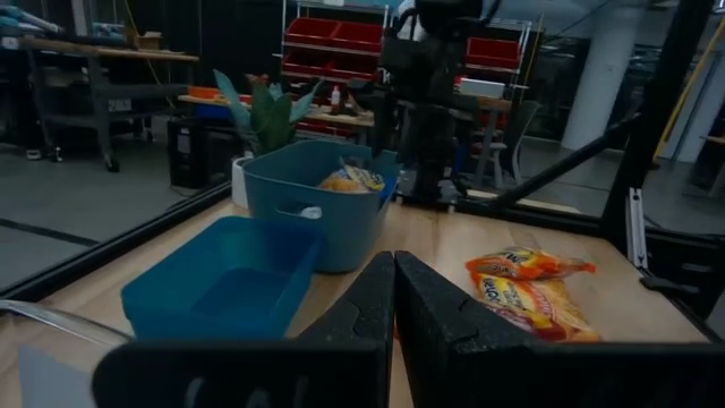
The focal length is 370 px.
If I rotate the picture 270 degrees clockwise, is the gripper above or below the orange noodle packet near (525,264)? Below.
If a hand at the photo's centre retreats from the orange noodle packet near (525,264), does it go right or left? Left.
